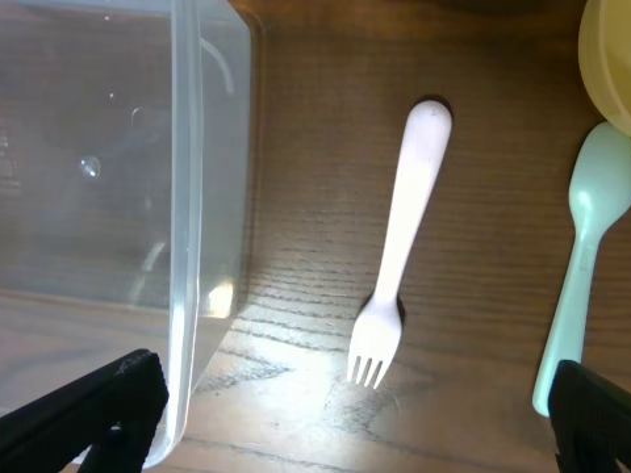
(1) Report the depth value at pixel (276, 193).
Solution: 22.7 cm
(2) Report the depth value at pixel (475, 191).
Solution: 21.1 cm
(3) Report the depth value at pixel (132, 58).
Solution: 22.2 cm
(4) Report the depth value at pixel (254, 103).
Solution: 21.9 cm
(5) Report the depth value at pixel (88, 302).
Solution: 25.6 cm
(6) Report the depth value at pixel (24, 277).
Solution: 25.8 cm
